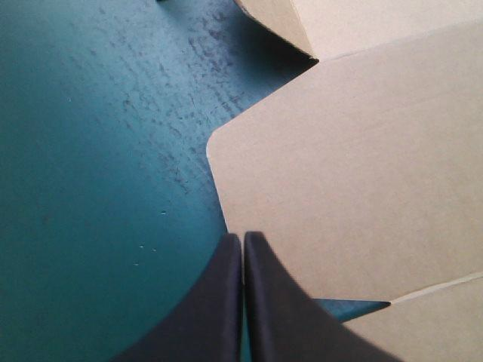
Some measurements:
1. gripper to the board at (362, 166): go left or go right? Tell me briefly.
Right for the board at (362, 166).
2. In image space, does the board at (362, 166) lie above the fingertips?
Yes.
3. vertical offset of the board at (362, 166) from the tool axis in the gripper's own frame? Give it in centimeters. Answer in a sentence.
It's 3.1 cm down.
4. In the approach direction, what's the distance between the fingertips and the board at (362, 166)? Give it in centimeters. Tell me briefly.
16.2 cm.
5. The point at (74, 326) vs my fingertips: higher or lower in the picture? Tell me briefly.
In the picture, the point at (74, 326) appears lower than the fingertips.
